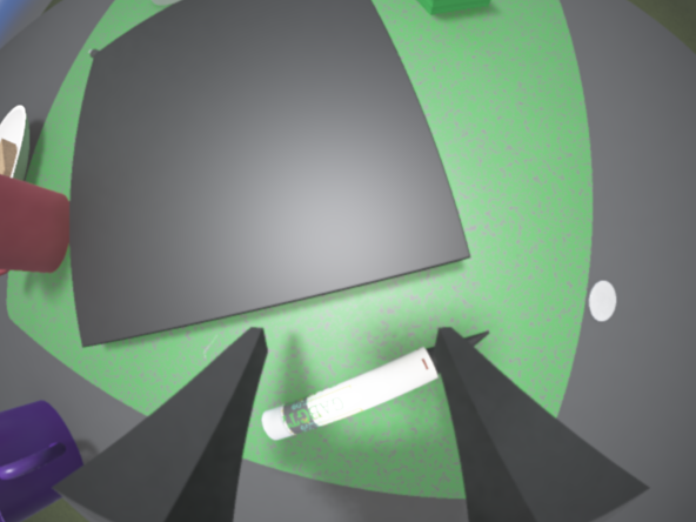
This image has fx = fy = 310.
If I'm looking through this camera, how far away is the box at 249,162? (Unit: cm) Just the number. 13.0
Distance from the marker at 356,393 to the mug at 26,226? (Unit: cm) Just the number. 23.0
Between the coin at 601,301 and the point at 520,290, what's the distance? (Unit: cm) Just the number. 5.8
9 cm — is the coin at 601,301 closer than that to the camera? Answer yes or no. No
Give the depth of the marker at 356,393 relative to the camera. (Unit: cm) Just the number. 12.2
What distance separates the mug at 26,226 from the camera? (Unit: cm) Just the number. 12.0
